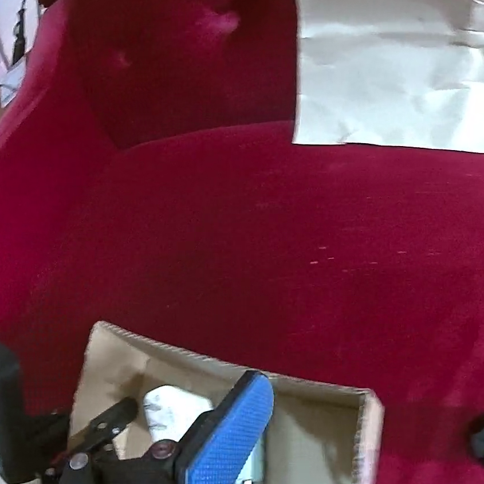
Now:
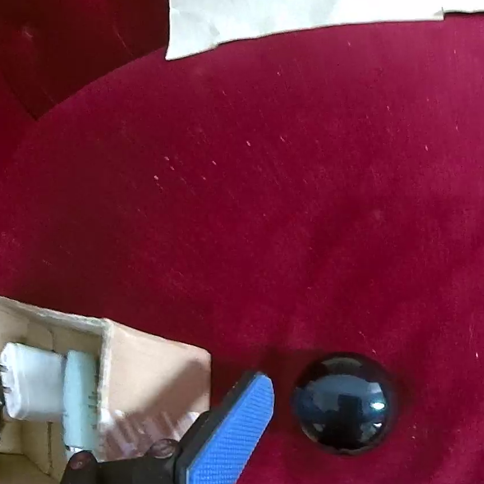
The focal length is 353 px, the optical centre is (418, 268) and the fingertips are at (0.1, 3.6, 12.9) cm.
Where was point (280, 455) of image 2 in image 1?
[427, 477]
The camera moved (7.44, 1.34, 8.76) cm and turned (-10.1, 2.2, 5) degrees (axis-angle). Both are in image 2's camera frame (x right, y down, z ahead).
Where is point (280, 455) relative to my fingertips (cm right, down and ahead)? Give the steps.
Match in image 1: (427, 477)
Lens distortion: too large to triangulate
Estimated depth ≈ 13.5 cm
Right of the camera ≈ -6.3 cm
Down from the camera ≈ 8.5 cm
Offset = (right, down, depth) - fingertips = (-6.3, 8.5, 13.5) - (0.1, 3.6, 12.9) = (-6.4, 4.9, 0.6) cm
Would the fingertips close on that exact spot? no
